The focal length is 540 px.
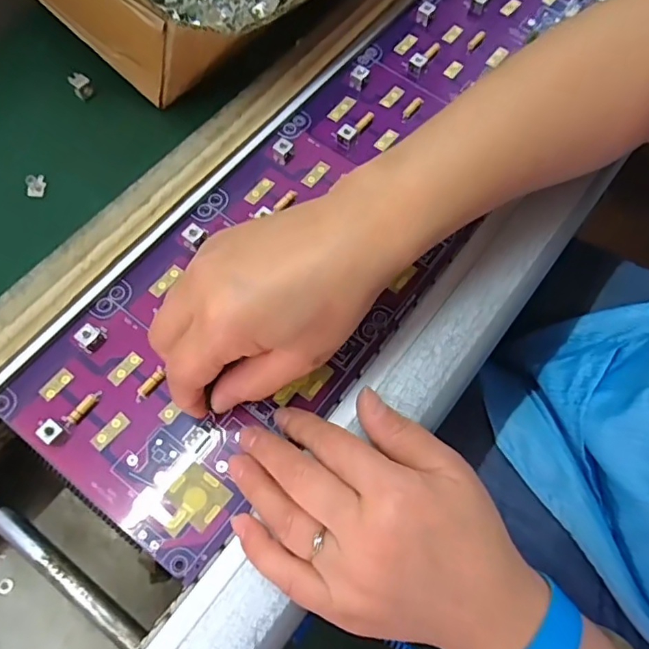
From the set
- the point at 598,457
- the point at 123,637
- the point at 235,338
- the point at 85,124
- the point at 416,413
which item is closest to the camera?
the point at 235,338

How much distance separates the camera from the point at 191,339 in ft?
0.76

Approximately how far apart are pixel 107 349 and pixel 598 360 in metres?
0.37

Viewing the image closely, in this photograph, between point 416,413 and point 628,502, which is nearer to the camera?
point 416,413

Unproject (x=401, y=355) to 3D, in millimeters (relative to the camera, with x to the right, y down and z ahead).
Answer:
(43, 17, 297)

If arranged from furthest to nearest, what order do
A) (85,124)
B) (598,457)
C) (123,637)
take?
(598,457)
(85,124)
(123,637)

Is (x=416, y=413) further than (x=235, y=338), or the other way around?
(x=416, y=413)

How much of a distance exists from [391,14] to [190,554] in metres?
0.39

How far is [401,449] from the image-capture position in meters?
0.26

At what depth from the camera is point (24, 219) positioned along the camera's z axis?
324 millimetres

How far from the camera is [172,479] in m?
0.28

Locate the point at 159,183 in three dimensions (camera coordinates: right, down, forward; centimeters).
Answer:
(-10.0, -8.5, 32.9)

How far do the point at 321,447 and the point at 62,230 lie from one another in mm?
199

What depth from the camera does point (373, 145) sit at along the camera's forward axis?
365 millimetres

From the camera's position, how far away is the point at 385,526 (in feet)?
0.74

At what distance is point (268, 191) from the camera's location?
13.66 inches

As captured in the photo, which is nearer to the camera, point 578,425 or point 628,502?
point 628,502

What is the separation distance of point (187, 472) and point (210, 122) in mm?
220

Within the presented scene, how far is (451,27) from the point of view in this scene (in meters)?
0.41

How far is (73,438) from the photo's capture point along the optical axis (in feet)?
0.93

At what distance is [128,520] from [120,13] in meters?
0.27

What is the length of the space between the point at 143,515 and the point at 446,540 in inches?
5.90

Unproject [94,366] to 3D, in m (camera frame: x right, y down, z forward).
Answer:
(-0.127, 0.024, 0.301)
